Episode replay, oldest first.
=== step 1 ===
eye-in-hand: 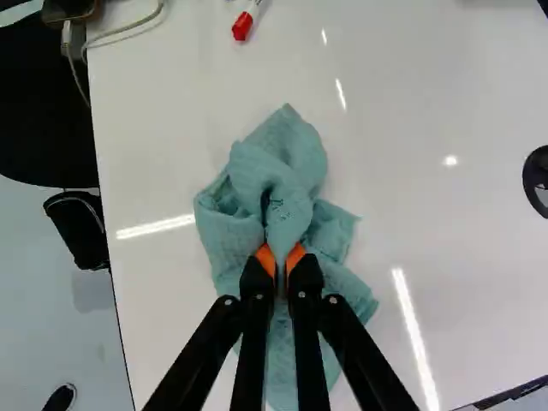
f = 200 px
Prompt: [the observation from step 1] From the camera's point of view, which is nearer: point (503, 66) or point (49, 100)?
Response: point (503, 66)

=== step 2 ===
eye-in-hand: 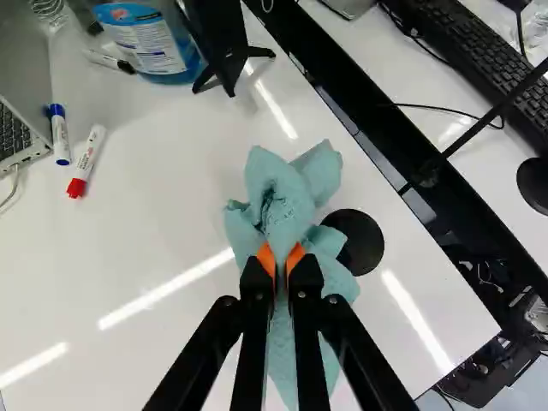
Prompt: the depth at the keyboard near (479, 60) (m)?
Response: roughly 0.300 meters

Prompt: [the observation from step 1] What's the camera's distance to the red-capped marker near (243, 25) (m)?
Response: roughly 0.236 meters

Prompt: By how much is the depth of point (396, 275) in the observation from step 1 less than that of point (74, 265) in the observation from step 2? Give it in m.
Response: 0.070 meters

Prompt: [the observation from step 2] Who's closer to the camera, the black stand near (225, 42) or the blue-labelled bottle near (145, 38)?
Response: the black stand

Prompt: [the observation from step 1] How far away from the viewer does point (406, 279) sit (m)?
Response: roughly 0.209 meters

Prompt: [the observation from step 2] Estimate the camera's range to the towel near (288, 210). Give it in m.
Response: roughly 0.153 meters

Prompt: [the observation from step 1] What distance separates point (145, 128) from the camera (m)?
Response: roughly 0.239 meters

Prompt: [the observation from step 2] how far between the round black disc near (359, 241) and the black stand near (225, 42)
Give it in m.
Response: roughly 0.295 meters

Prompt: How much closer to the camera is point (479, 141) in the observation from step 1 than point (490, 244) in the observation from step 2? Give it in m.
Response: 0.070 meters

